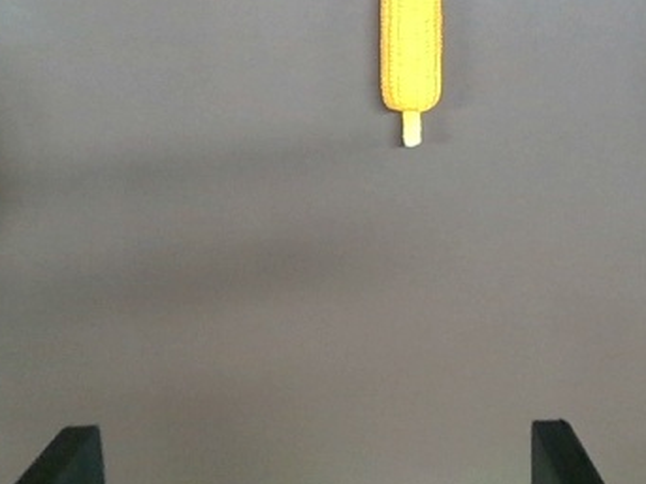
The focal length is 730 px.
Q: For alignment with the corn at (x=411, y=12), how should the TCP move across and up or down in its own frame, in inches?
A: 1.9 right and 5.2 up
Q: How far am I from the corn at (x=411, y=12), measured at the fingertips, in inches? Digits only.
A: 17.3
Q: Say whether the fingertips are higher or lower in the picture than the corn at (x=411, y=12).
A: lower
